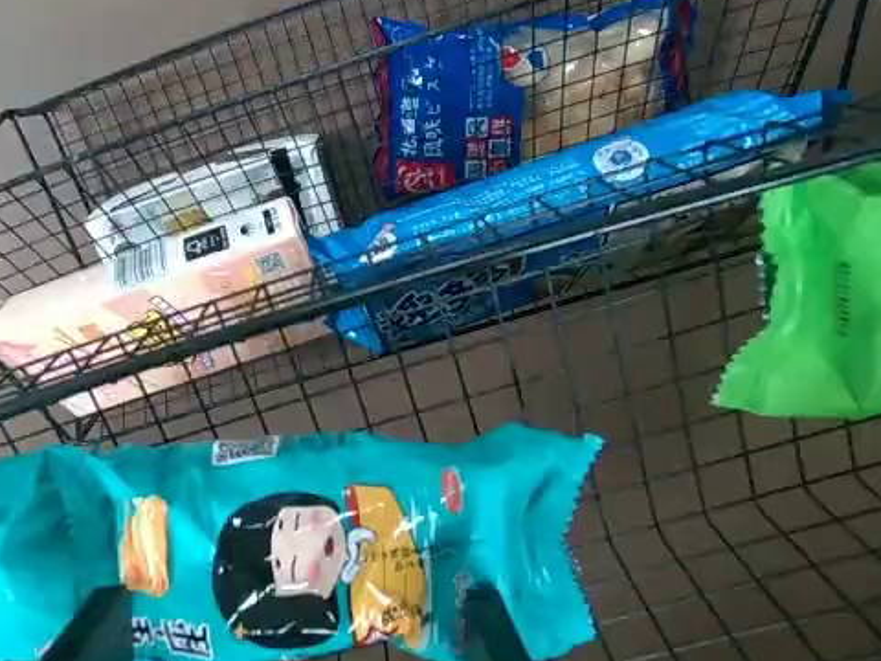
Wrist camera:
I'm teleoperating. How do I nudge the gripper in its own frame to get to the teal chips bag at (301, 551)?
right 0.001 m, up 0.017 m and back 0.011 m
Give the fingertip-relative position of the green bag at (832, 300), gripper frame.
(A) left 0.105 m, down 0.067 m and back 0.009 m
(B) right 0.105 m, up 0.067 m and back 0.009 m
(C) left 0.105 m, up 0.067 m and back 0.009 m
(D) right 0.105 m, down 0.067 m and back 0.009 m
B
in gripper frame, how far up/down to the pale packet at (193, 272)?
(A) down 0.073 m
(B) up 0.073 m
B
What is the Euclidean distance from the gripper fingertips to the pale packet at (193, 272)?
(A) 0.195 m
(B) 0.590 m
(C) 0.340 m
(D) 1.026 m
A
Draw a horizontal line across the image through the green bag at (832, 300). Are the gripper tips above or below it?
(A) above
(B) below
B
